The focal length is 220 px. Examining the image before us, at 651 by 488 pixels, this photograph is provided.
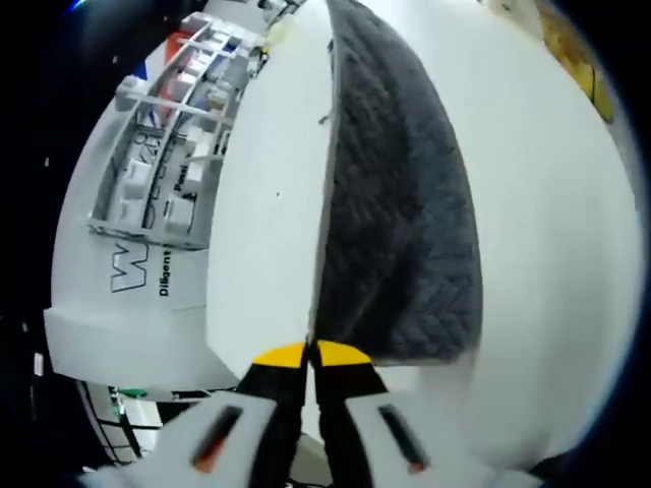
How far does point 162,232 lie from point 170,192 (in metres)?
0.480

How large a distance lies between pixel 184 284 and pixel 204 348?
76.9 cm

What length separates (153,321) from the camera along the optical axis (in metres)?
1.659

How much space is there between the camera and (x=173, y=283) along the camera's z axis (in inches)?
73.99

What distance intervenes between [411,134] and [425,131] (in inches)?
0.70

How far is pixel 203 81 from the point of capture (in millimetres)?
2371

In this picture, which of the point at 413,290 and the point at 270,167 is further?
the point at 270,167

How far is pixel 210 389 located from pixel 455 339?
2.758 metres

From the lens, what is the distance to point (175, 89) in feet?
6.313

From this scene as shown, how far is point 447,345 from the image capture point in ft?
0.516

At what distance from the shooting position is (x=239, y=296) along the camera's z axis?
55.5 cm

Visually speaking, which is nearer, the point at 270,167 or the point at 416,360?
the point at 416,360

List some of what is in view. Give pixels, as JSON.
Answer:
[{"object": "white table", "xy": [549, 254]}, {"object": "white panel", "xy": [132, 275]}]

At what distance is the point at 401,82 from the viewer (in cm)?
21.1

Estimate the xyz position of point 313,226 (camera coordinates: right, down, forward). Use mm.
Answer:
(-12, -28, 355)

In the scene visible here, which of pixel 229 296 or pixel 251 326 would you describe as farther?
pixel 229 296

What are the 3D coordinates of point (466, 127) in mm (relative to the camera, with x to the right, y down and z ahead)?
(169, -134, 178)

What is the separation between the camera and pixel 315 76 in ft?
1.450
